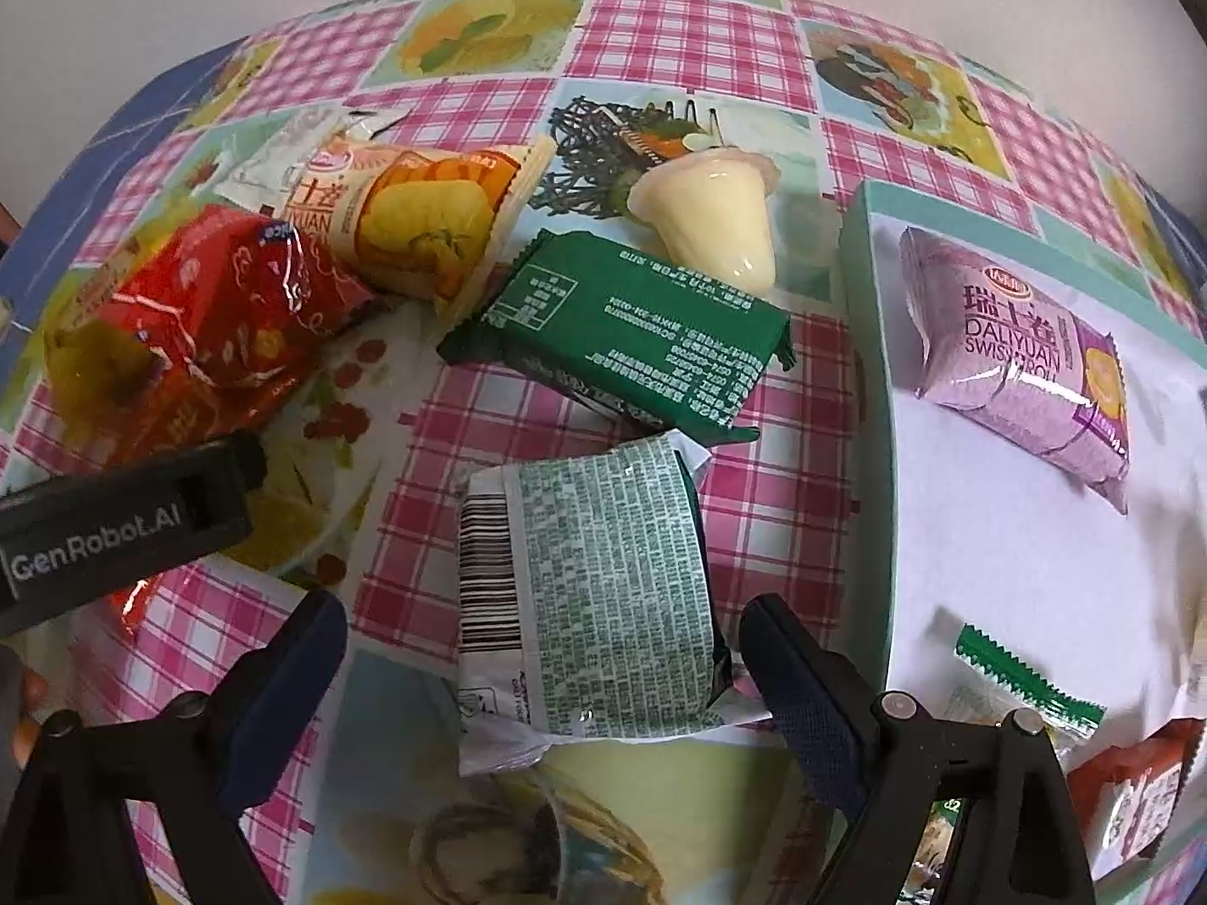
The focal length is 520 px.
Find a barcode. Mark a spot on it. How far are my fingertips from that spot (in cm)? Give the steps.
Where the fingertips would meet: pixel (543, 591), depth ≈ 12.9 cm
Barcode: pixel (487, 579), depth ≈ 10.0 cm
Ahead = object depth - fingertip depth = 10.0 - 12.9 = -2.9 cm
Right of the fingertips ≈ -1.1 cm
Down from the fingertips ≈ -1.1 cm
Straight-line distance = √(ahead² + right² + down²) = √((-2.9)² + (-1.1)² + (-1.1)²) = 3.3 cm
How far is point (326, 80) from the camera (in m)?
0.241
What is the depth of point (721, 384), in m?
0.108
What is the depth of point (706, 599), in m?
0.093
